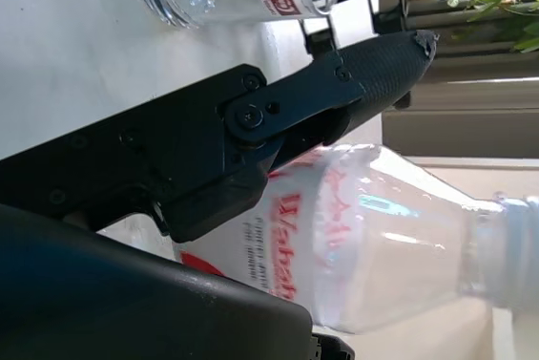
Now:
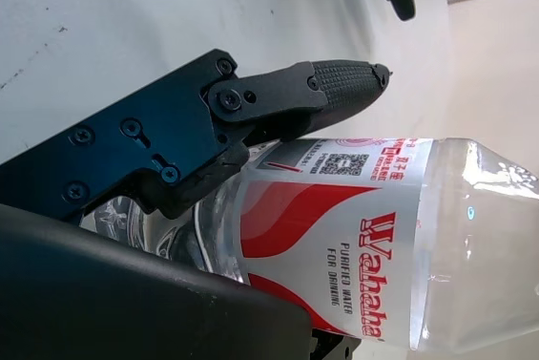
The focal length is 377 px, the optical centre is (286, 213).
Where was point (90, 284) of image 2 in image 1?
on the gripper
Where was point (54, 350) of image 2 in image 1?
on the gripper
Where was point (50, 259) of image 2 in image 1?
on the gripper
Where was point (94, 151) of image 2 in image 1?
on the gripper
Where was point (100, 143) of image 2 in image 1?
on the gripper
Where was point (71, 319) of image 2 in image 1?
on the gripper
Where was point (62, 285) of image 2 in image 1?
on the gripper
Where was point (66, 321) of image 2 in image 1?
on the gripper
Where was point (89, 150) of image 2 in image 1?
on the gripper
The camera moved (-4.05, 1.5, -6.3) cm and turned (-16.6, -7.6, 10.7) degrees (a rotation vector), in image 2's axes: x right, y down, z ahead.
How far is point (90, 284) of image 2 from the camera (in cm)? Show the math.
Match in image 1: it moves with the camera, so can't triangulate
Depth by eye ≈ 5.3 cm
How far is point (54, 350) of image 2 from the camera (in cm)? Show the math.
Match in image 1: it moves with the camera, so can't triangulate
Depth by eye ≈ 4.9 cm
